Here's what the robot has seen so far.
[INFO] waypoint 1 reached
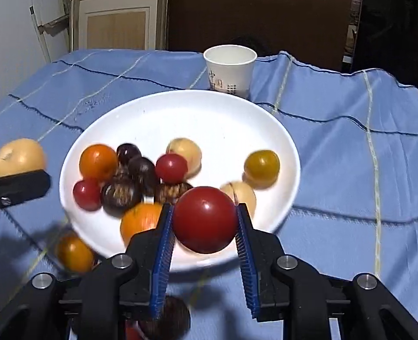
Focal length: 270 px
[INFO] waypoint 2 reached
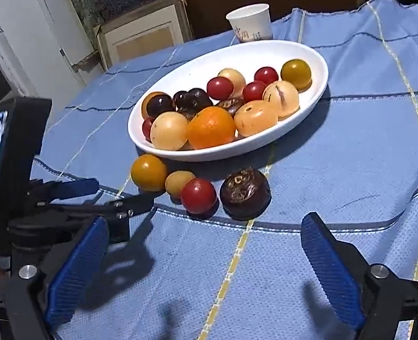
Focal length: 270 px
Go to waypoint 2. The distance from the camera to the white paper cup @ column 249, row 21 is 0.359 m.
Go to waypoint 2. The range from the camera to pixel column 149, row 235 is 0.232 m.
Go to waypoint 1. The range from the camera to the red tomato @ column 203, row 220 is 0.104 m.
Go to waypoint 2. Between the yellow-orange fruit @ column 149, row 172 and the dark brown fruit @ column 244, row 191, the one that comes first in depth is the dark brown fruit.
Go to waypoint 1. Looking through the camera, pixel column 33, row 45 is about 1.127 m away.
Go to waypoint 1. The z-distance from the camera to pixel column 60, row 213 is 0.264 m.
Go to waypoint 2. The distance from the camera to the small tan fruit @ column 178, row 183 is 0.236 m.
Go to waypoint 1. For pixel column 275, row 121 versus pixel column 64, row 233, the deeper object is pixel column 275, row 121.
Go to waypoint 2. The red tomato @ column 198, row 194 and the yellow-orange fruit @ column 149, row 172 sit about 0.064 m from each other.
